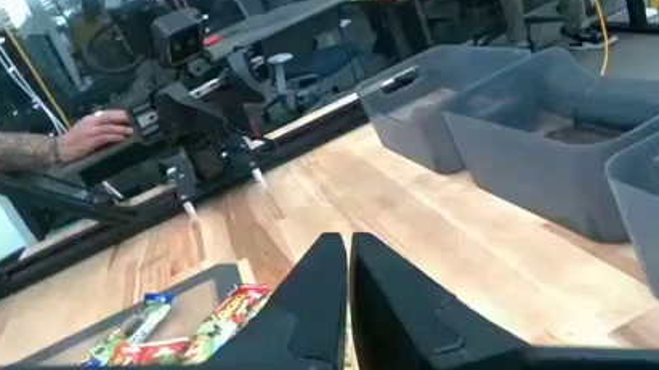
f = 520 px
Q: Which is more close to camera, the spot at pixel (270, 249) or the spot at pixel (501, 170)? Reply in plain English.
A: The spot at pixel (501, 170), it seems.
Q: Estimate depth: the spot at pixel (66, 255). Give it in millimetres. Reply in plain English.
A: It's roughly 736 millimeters from the lens.
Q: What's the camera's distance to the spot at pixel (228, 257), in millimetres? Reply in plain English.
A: Roughly 569 millimeters from the viewpoint.
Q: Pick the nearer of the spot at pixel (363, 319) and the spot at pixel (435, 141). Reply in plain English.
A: It looks like the spot at pixel (363, 319) is nearer.
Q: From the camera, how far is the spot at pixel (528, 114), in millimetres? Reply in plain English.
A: Its depth is about 542 millimeters.
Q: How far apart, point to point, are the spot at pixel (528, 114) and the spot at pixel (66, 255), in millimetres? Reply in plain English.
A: approx 639 millimeters
